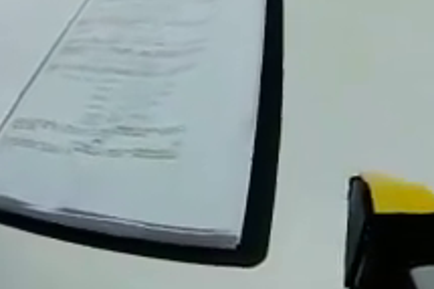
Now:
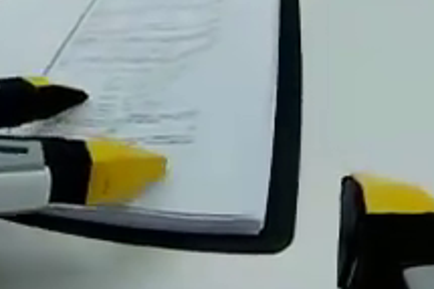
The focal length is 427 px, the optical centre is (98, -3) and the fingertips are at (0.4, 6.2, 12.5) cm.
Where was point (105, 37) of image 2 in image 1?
[93, 46]
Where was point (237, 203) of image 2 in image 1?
[215, 218]
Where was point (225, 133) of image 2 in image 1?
[208, 151]
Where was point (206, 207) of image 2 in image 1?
[188, 220]
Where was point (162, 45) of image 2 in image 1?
[150, 59]
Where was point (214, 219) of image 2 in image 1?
[195, 232]
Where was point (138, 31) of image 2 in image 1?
[126, 42]
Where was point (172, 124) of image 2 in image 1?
[157, 138]
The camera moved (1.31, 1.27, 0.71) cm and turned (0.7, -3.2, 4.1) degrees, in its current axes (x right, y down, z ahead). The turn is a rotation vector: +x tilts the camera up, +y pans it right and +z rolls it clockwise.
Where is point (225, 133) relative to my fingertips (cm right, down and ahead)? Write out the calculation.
In image 1: (208, 151)
Lens distortion: large, but it mostly cancels out here
With the camera's turn undone = (208, 151) rotated by (-0.7, 3.2, -4.1) degrees = (246, 150)
Shift in x = 246 - 225 = 21 px
Pixels from centre = 246 - 98 = 148 px
Depth = (focal length * move right - pixels from centre * move ahead) / shift = (427 * 1.31 - 148 * 0.71) / 21 = (559.37 - 105.08) / 21 = 454.29 / 21 = 21.6 cm
Right of the camera: about 6.9 cm
Down from the camera: about 7.4 cm
From the fingertips = (right, down, depth) - fingertips = (6.9, 7.4, 21.6) - (0.4, 6.2, 12.5) = (6.5, 1.2, 9.1) cm
Would the fingertips close on that exact spot? no
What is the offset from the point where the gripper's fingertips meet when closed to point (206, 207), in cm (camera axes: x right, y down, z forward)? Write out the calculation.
In image 1: (188, 220)
Lens distortion: large, but it mostly cancels out here
With the camera's turn undone = (188, 220) rotated by (-0.7, 3.2, -4.1) degrees = (230, 222)
Shift in x = 230 - 206 = 24 px
Pixels from centre = 230 - 98 = 132 px
Depth = (focal length * move right - pixels from centre * move ahead) / shift = (427 * 1.31 - 132 * 0.71) / 24 = (559.37 - 93.72) / 24 = 465.65 / 24 = 19.4 cm
Right of the camera: about 5.5 cm
Down from the camera: about 10.6 cm
From the fingertips = (right, down, depth) - fingertips = (5.5, 10.6, 19.4) - (0.4, 6.2, 12.5) = (5.1, 4.4, 6.9) cm
Would the fingertips close on that exact spot? no
